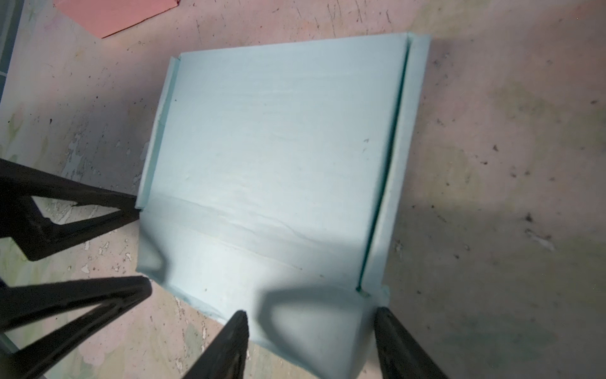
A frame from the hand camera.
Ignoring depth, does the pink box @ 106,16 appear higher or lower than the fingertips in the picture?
higher
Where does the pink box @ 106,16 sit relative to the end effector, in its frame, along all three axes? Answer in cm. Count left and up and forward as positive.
(23, 15, 24)
